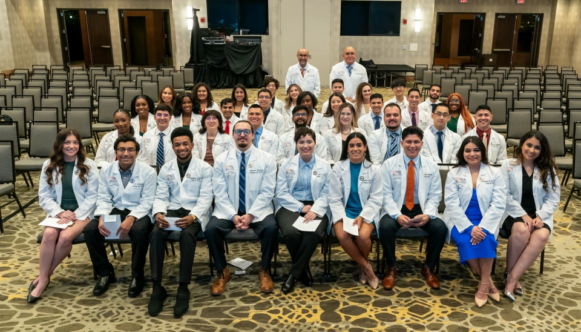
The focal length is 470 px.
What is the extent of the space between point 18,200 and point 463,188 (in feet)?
17.3

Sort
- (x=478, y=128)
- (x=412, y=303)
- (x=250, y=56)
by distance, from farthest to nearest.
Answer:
(x=250, y=56)
(x=478, y=128)
(x=412, y=303)

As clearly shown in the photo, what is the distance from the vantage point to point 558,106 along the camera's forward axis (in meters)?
8.87

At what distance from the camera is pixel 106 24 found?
19.2 metres

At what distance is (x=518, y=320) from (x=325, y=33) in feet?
48.1

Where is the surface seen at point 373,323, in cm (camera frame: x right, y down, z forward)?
(67, 127, 381)

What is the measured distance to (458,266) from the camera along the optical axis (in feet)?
15.7

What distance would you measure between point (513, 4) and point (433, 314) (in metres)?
18.6

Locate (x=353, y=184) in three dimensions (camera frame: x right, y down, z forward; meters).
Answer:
(0.60, 0.18, 4.52)

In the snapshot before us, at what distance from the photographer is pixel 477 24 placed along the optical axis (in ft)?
63.8

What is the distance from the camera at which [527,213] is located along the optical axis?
174 inches

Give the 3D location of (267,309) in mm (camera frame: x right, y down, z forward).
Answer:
(-199, 1219, 4035)

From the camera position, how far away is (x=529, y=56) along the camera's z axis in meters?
19.9

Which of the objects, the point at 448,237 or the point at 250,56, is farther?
the point at 250,56

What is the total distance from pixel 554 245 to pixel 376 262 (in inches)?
82.1

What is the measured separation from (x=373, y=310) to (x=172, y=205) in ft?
6.83

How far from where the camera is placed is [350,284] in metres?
4.43

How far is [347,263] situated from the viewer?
15.9 ft

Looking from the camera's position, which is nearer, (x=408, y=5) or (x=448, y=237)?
(x=448, y=237)

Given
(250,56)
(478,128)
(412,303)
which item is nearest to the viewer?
(412,303)

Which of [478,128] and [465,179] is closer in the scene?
[465,179]

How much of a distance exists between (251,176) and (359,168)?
41.3 inches

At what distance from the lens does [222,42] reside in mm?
16188
